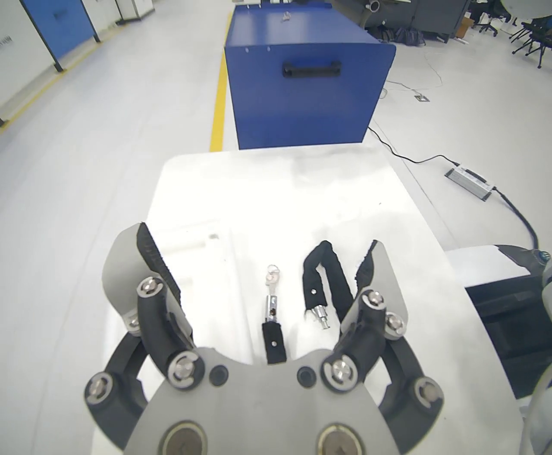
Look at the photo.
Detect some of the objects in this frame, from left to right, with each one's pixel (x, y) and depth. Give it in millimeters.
1. blue metal cabinet: [299, 75]; 479 mm
2. black bag: [383, 34]; 3317 mm
3. black bag: [408, 36]; 3257 mm
4. silver power adapter: [474, 183]; 1264 mm

